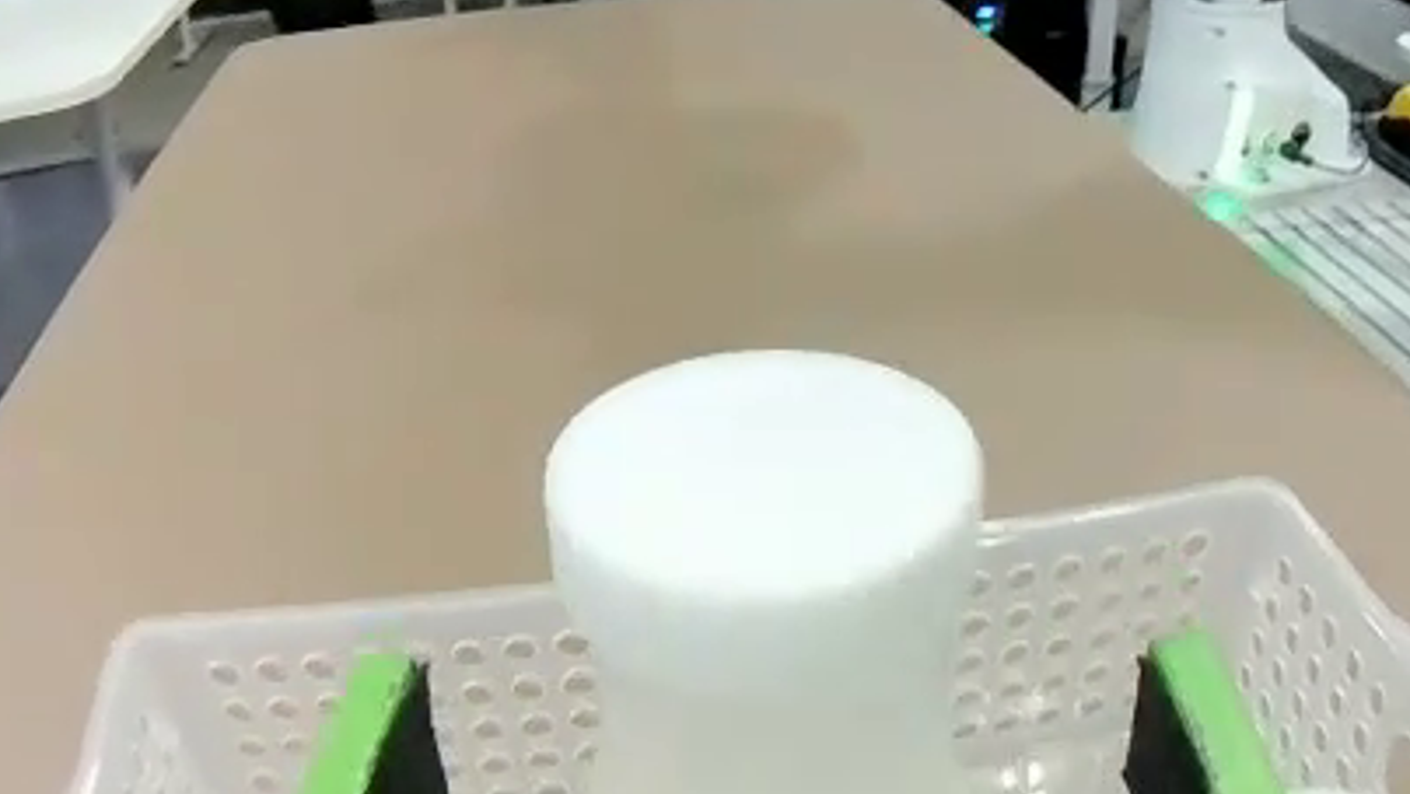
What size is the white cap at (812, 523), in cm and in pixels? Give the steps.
Physical span ≈ 4.8 cm
Endpoints: (548, 512), (978, 531)
Span in pixels = √((978 − 548)² + (531 − 512)²) = 430 px
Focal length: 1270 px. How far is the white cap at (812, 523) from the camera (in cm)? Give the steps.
Distance = focal length × physical span ÷ span in pixels = 1270 × 4.8 ÷ 430 = 14.2 cm
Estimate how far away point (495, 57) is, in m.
0.90
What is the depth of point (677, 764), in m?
0.14
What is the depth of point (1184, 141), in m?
0.97
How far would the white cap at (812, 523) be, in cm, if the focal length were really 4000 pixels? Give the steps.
Distance = focal length × physical span ÷ span in pixels = 4000 × 4.8 ÷ 430 = 44.7 cm
